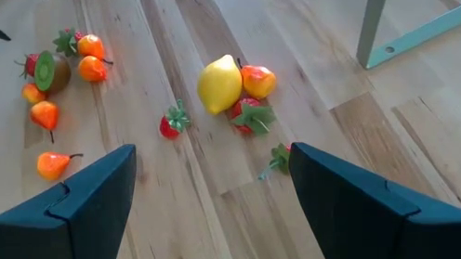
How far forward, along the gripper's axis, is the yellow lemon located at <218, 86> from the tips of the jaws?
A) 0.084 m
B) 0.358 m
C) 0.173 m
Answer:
C) 0.173 m
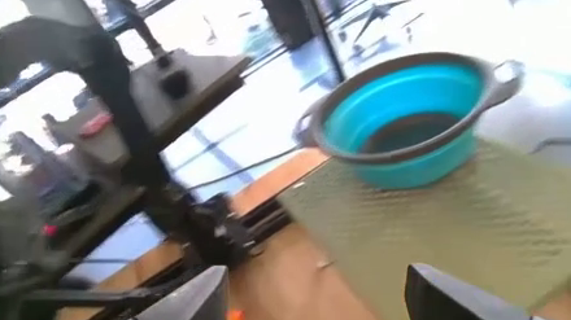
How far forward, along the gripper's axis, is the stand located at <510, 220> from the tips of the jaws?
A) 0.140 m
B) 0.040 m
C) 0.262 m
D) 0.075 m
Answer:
C) 0.262 m
